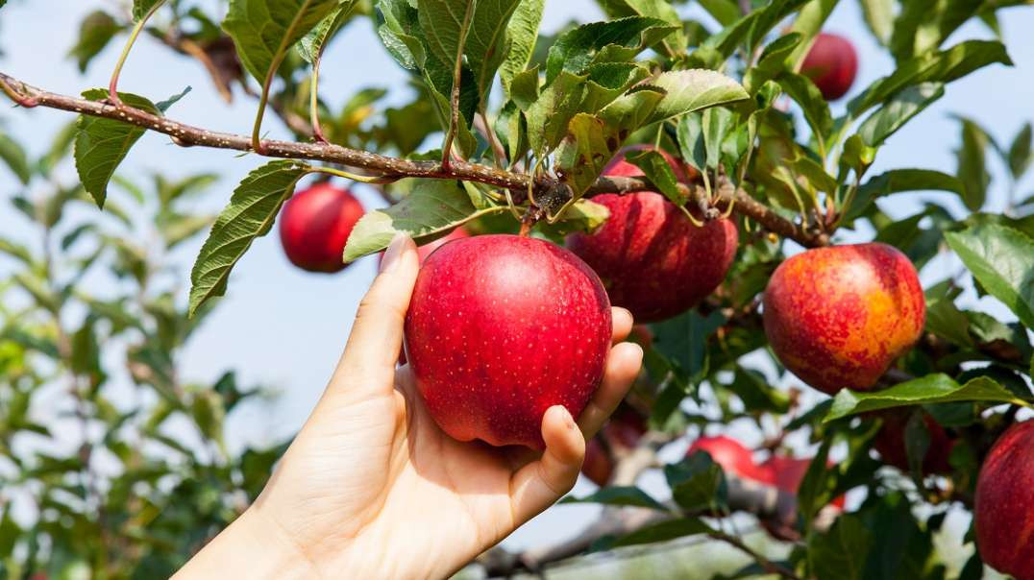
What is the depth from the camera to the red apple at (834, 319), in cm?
65.0
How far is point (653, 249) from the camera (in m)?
0.661
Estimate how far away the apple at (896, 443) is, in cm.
78.6
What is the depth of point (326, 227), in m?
1.094
